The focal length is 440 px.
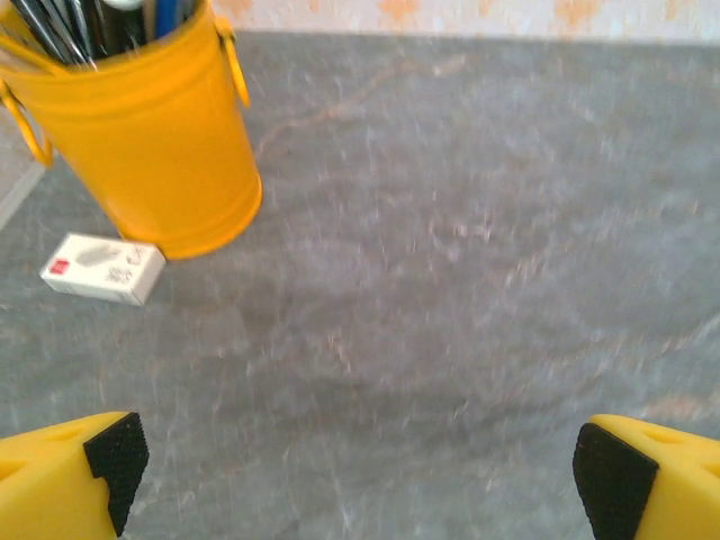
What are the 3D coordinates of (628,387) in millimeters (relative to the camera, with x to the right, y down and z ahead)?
(126, 54, 202)

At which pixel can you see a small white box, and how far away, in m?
[102,269], 0.238 m

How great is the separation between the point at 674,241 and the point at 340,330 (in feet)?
0.638

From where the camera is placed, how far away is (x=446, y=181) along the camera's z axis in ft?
0.921

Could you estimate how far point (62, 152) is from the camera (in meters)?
0.203

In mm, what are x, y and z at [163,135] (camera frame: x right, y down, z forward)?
(-84, -59, 193)

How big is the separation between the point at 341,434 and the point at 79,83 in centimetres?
17.7

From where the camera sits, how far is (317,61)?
366 mm

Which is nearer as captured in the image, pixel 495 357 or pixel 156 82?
pixel 156 82

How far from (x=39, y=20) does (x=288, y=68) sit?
0.668 feet

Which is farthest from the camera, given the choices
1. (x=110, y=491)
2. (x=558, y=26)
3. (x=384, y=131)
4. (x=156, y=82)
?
(x=558, y=26)

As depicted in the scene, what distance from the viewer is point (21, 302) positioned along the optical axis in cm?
24.4

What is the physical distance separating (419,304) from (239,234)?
11.4 centimetres

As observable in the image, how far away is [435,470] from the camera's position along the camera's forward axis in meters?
0.187

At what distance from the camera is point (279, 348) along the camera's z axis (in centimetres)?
22.2

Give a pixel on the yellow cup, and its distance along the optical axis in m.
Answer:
(147, 135), 0.189 m

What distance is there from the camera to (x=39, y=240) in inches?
10.59

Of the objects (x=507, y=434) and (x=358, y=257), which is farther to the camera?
(x=358, y=257)

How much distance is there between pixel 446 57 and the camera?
0.359m
